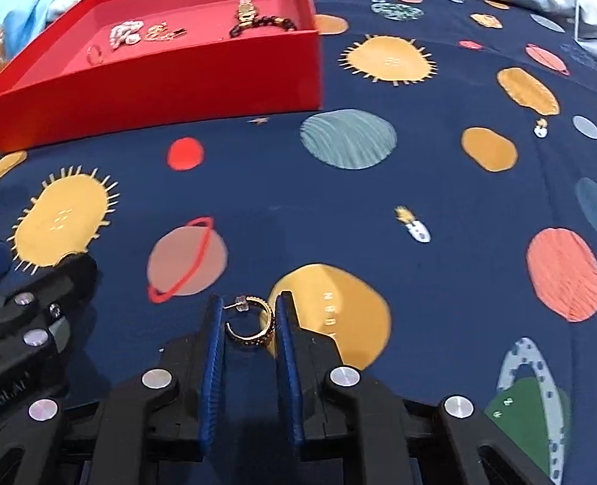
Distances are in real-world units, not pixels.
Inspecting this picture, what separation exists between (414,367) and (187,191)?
0.131m

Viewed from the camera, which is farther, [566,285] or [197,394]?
[566,285]

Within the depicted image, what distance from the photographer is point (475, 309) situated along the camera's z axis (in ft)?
0.442

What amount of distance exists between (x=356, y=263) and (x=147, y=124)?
14.9 cm

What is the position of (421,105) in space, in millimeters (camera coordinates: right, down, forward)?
(77, -81, 208)

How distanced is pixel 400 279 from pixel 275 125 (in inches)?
4.34

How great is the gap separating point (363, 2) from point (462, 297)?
31.9cm

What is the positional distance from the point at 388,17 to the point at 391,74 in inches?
4.51

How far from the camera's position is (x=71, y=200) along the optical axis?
0.179 meters

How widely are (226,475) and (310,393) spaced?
0.190 feet

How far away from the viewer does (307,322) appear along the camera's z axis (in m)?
0.137

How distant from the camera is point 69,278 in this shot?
126mm

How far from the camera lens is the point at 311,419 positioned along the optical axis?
0.071 m

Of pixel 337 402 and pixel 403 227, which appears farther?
pixel 403 227

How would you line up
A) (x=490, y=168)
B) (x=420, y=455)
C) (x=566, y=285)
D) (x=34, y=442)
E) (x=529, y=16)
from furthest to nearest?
1. (x=529, y=16)
2. (x=490, y=168)
3. (x=566, y=285)
4. (x=420, y=455)
5. (x=34, y=442)

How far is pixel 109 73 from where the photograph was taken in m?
0.171

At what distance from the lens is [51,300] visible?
0.358 ft

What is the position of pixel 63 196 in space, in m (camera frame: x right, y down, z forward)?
(-0.133, -0.025, 0.181)

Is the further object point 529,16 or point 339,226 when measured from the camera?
point 529,16

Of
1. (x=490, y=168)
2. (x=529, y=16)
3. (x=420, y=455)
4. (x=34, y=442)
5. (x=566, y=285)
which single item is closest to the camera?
(x=34, y=442)

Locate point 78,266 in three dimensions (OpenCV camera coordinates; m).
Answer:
(-0.089, 0.011, 0.133)

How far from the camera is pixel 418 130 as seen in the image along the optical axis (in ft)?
0.638

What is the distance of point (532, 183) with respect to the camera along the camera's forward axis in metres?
0.170
